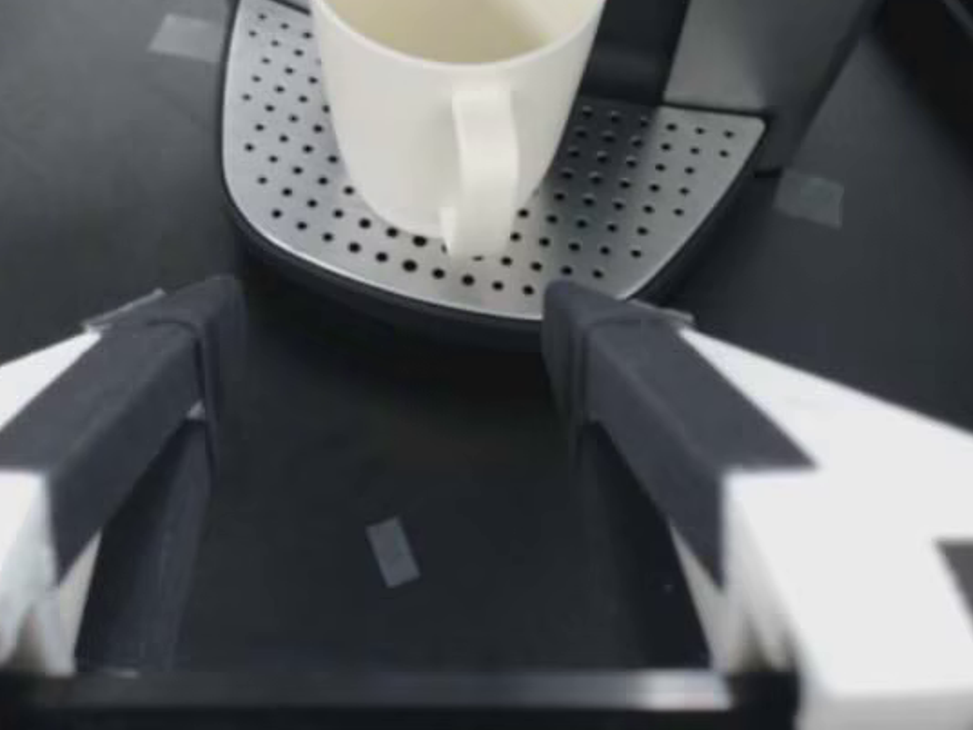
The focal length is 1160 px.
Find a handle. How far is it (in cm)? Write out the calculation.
Position in the image: (476, 222)
Edge pixels: (459, 170), (517, 175)
Size in the image = √((517 - 459)² + (175 - 170)²) = 58 px
Actual size ≈ 1.4 cm
Distance from the camera = focal length × actual size / size in the image = 1160 × 1.4 / 58 = 28.0 cm
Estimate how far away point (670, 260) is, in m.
0.353
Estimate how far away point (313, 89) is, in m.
0.387
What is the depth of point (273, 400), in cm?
36.1
